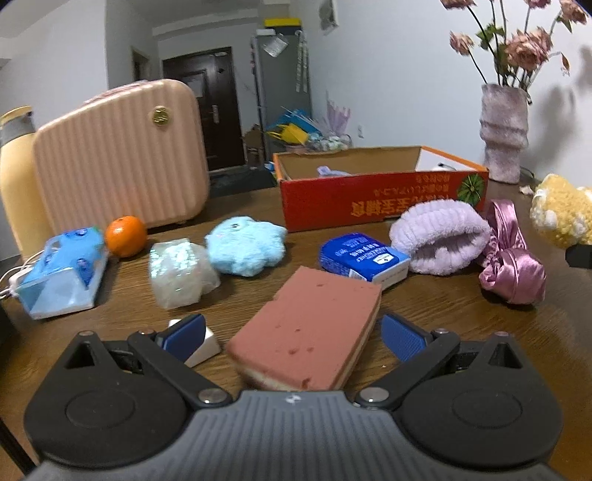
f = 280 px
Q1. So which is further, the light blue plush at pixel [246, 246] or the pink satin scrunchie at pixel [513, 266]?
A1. The light blue plush

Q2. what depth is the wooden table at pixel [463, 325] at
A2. Approximately 18.7 cm

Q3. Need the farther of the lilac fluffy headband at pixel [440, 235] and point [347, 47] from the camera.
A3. Point [347, 47]

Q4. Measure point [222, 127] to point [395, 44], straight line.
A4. Approximately 371.0 cm

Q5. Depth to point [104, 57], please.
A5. Approximately 161.3 cm

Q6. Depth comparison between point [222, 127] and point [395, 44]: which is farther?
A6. Point [222, 127]

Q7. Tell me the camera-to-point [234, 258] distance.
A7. Approximately 26.8 cm

